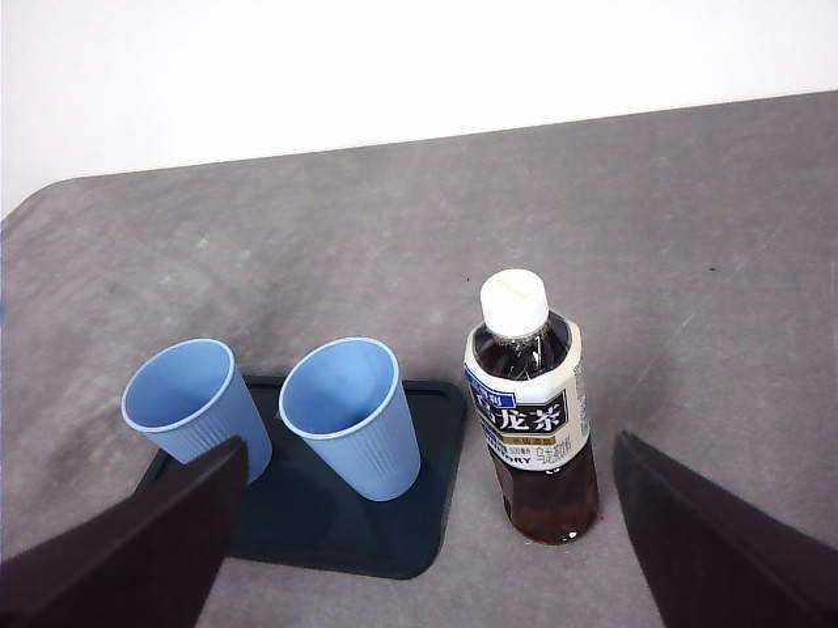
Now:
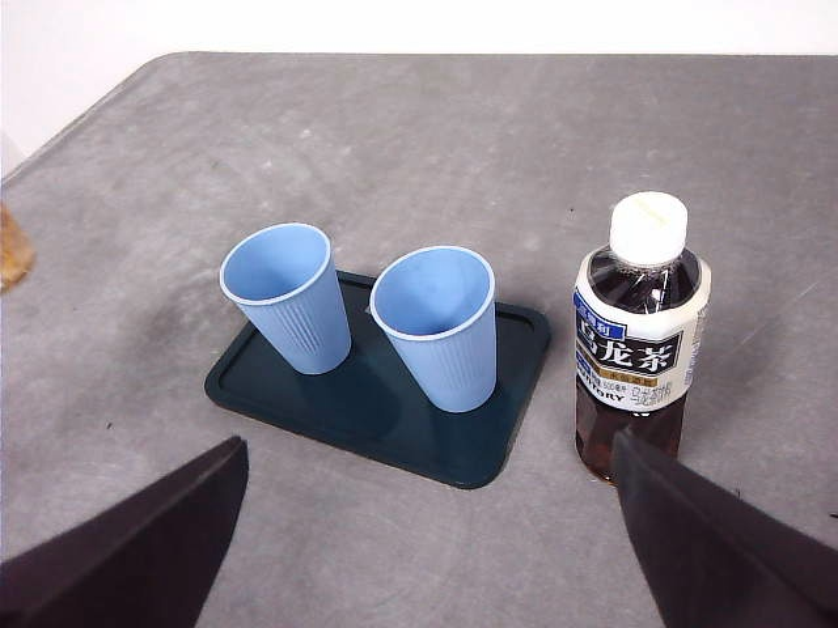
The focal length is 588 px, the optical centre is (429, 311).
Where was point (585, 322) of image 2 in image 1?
[480, 395]
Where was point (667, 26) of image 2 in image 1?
[525, 103]
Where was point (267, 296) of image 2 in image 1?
[174, 419]
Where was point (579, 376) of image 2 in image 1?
[489, 444]
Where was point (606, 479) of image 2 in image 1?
[540, 539]
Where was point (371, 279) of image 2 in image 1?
[282, 380]
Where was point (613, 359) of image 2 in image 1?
[511, 425]
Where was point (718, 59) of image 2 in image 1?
[574, 125]
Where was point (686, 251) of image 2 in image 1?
[554, 315]
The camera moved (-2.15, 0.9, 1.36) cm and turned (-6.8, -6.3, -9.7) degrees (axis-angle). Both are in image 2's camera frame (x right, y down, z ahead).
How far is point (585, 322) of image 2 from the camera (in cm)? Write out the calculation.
In image 1: (480, 395)
Lens distortion: small
With the camera's turn undone = (480, 395) rotated by (6.8, 6.3, 9.7) degrees = (536, 338)
Shift in x = 536 − 585 = -49 px
Pixels from centre = 536 − 429 = 107 px
Depth = (focal length × move right − pixels from centre × move ahead) / shift = (588 × (-2.15) − 107 × 1.36) / (-49) = (-1264.2 − 145.52) / (-49) = -1409.72 / (-49) = 28.8 cm
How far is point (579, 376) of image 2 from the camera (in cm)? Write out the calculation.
In image 1: (489, 444)
Lens distortion: small
With the camera's turn undone = (489, 444) rotated by (6.8, 6.3, 9.7) degrees = (536, 387)
Shift in x = 536 − 579 = -43 px
Pixels from centre = 536 − 429 = 107 px
Depth = (focal length × move right − pixels from centre × move ahead) / shift = (588 × (-2.15) − 107 × 1.36) / (-43) = (-1264.2 − 145.52) / (-43) = -1409.72 / (-43) = 32.8 cm
